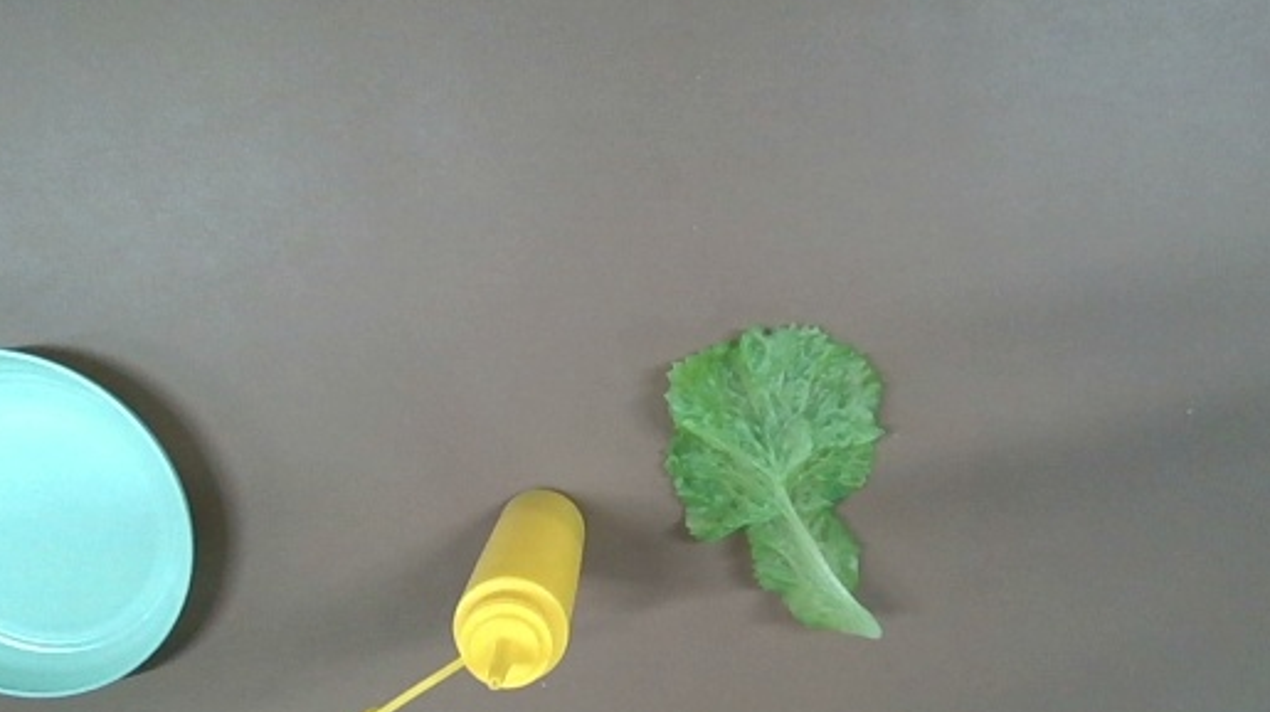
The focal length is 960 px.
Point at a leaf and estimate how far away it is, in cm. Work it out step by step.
Pixel: (770, 407)
Endpoints: (772, 588), (775, 327)
Size in the image = √((775 − 772)² + (588 − 327)²) = 261 px
Real size ≈ 13.8 cm
Distance = focal length × real size ÷ size in the image = 960 × 13.8 ÷ 261 = 50.8 cm
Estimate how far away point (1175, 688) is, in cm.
53.3
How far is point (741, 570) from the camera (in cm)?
52.8
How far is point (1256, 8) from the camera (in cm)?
45.1
